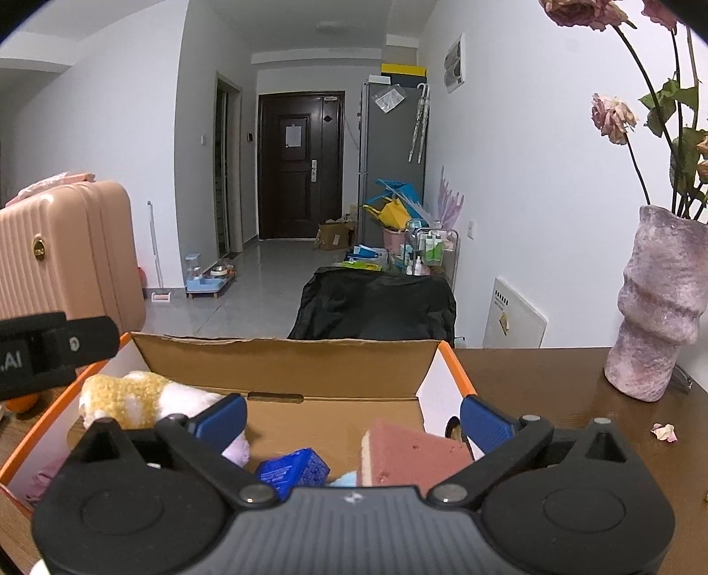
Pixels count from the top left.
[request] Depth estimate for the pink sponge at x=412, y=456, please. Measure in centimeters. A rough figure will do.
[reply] 17 cm
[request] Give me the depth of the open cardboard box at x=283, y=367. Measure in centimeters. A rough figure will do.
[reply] 31 cm
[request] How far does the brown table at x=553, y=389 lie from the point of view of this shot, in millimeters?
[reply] 335 mm
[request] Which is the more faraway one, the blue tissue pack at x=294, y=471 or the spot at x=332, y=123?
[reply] the spot at x=332, y=123
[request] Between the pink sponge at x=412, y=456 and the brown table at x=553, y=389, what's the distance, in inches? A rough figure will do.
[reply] 10 in
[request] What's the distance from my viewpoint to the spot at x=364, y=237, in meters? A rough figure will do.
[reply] 2.83 m
